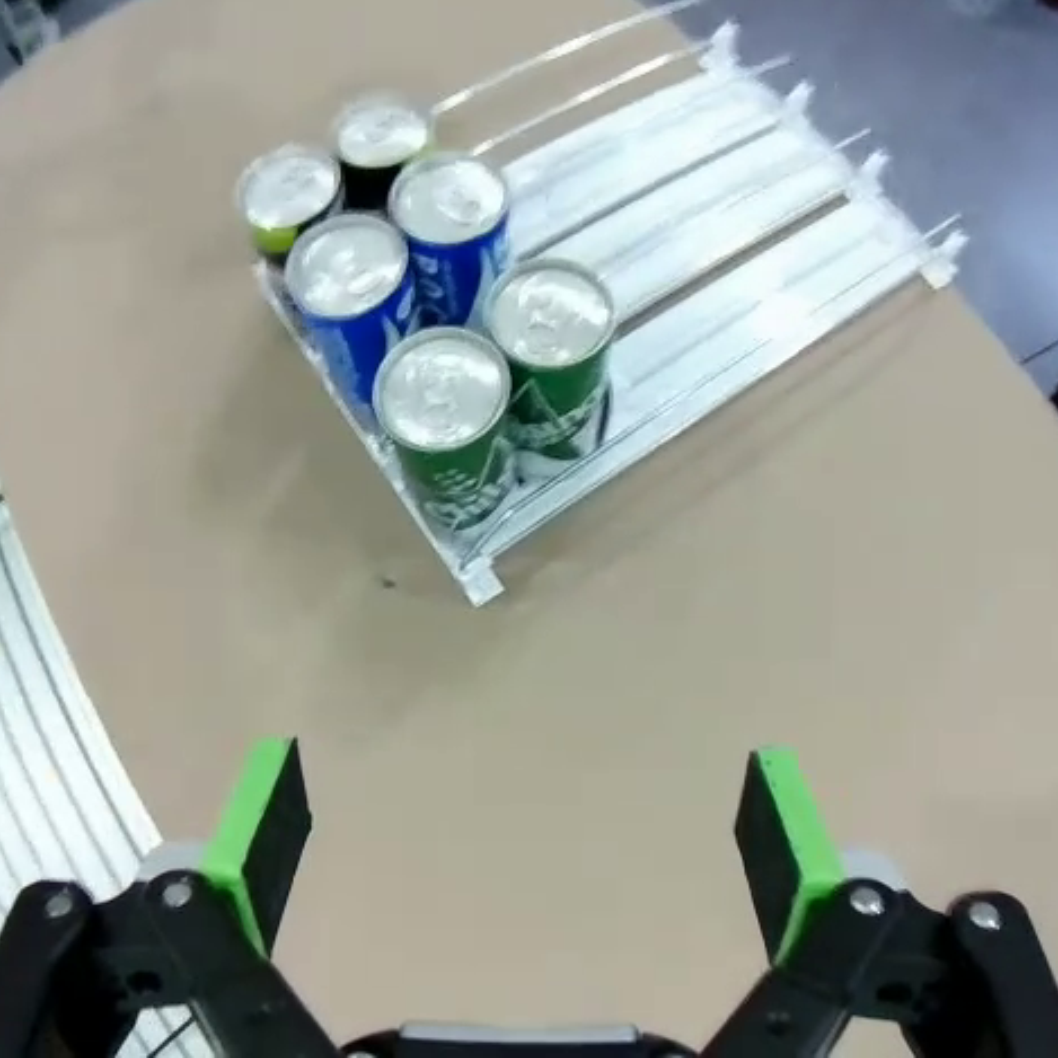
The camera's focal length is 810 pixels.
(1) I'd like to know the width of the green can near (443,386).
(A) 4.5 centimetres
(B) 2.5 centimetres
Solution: (A) 4.5 centimetres
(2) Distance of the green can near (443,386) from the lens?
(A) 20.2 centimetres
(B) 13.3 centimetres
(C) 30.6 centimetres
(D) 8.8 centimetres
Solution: (C) 30.6 centimetres
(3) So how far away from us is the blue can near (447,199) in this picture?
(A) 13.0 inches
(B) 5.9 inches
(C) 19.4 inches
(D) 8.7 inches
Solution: (A) 13.0 inches
